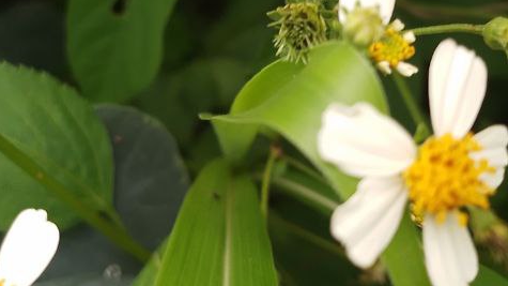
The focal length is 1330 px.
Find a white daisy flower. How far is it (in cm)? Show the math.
Location: (420, 172)
Opposite edges: (368, 266), (456, 43)
Size in pixels = sqrt((456 - 368)**2 + (266 - 43)**2) = 240 px
True size ~ 2.7 cm
Distance = focal length * true size / size in pixels = 1330 * 2.7 / 240 = 15.0 cm
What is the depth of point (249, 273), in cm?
18.3
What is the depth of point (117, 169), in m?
0.208
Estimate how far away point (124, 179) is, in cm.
20.8
